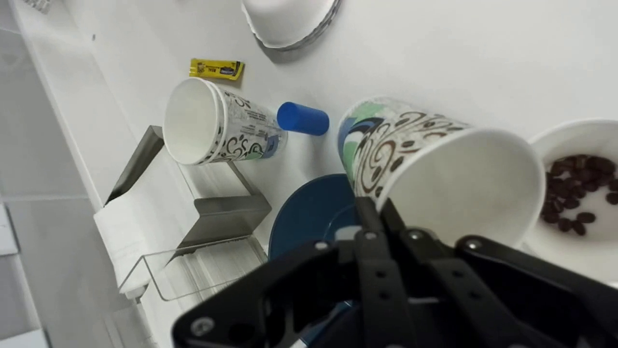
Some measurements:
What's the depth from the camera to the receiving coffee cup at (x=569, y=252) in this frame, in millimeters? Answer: 265 millimeters
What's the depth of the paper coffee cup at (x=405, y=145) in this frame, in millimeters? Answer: 161 millimeters
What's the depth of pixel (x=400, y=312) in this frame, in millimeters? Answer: 82 millimeters
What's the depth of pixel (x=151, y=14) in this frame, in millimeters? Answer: 630 millimeters
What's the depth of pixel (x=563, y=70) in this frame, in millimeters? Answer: 289 millimeters
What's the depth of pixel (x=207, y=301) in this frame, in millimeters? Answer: 94 millimeters
